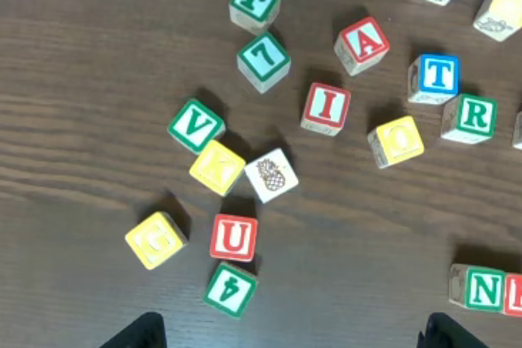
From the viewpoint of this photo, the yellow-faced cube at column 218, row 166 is 33 cm away.
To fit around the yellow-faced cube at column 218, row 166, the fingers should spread 3 cm.
